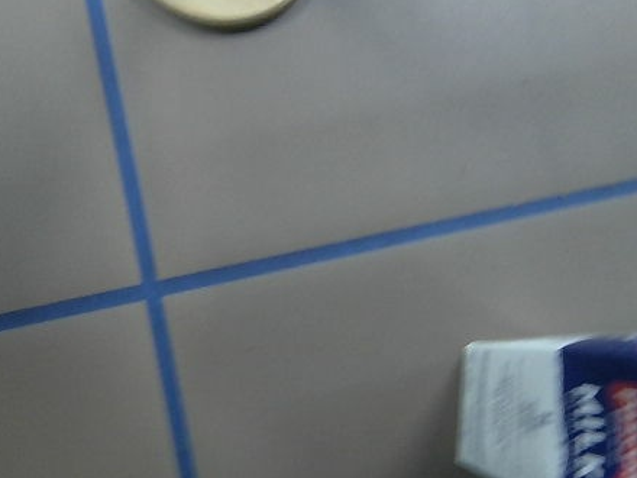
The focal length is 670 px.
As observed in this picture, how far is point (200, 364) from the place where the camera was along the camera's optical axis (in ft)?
1.284

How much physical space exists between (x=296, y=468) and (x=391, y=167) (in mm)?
192

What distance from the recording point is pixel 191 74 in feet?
1.354

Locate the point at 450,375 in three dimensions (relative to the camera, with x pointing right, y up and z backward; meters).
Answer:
(0.081, -0.084, -0.413)

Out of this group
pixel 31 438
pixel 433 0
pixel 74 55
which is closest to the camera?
pixel 31 438

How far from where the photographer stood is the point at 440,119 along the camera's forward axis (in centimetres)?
43.4

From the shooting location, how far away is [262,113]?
0.416 m

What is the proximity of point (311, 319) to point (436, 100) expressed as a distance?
0.161 meters

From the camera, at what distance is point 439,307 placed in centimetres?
41.8

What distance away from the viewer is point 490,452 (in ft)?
1.209

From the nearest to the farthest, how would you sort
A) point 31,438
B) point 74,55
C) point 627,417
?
1. point 627,417
2. point 31,438
3. point 74,55

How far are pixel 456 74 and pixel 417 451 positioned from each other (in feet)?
0.779

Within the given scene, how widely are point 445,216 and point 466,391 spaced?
10.8 centimetres

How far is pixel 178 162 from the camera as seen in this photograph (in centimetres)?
40.5

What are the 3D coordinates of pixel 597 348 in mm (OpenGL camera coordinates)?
(120, -47, -293)

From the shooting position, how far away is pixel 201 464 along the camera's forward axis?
0.384 metres

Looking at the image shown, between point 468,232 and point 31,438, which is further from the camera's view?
point 468,232

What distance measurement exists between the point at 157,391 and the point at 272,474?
8.3 centimetres

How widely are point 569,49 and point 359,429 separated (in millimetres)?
281

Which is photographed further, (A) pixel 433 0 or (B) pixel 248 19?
(A) pixel 433 0

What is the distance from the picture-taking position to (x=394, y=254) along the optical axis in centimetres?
41.8

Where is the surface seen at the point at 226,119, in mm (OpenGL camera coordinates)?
(-56, 73, -412)
